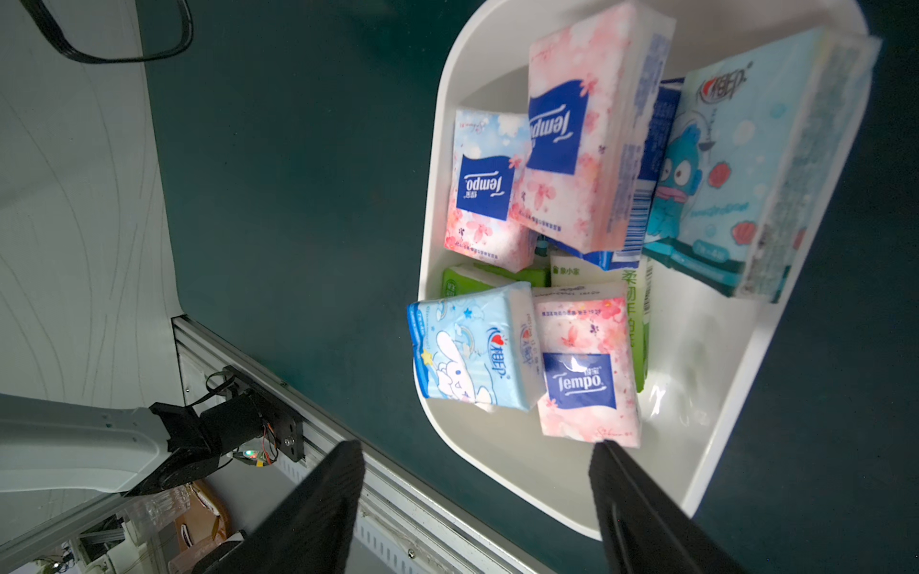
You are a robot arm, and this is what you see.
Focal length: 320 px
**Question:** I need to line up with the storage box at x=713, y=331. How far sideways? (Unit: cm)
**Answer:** Estimate: 12.0 cm right.

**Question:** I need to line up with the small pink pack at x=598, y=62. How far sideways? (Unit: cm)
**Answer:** Estimate: 3.9 cm right.

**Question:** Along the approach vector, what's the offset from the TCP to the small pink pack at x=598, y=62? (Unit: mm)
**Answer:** 67 mm from the fingertips.

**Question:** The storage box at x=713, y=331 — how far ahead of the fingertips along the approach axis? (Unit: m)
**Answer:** 0.075 m along the approach axis.

